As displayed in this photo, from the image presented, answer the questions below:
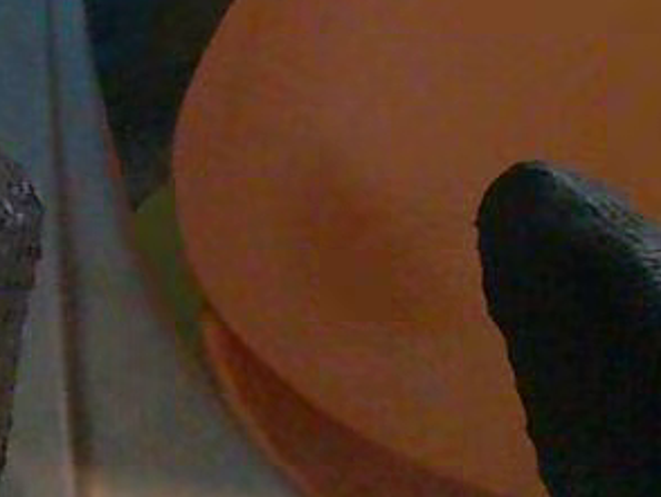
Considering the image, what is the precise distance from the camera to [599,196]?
92mm

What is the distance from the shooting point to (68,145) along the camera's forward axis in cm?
17.2

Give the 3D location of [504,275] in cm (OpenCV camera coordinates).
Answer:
(1.8, 0.3, 10.0)

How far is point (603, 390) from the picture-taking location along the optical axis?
8.2cm

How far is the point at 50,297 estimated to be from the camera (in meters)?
0.14

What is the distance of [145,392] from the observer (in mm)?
134

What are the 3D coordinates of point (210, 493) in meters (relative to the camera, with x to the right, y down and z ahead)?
(-0.017, 0.034, 0.127)

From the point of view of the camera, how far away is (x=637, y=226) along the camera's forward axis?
8.6cm

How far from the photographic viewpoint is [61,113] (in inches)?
7.01

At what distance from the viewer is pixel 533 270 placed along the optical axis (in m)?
0.10

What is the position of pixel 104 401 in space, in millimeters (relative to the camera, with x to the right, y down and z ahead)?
(-33, 22, 129)

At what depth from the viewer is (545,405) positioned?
91 millimetres

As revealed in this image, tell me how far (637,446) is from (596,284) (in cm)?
1.4

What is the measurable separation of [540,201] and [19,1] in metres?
0.15
